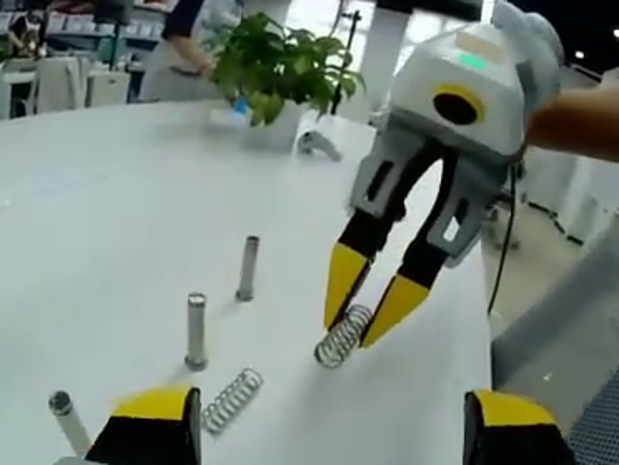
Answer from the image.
1. Compute the depth of the spot at pixel (228,184) in camera coordinates. (Unit: cm)
Approximately 55.7 cm
2. What's the camera depth reading for the spot at pixel (534,332)? (Unit: cm)
Approximately 28.0 cm
3. How far does the spot at pixel (77,217) lie from the point of view of this shot? (Unit: cm)
Approximately 35.6 cm
4. The spot at pixel (508,375) or the spot at pixel (212,125), farther from camera?
The spot at pixel (212,125)
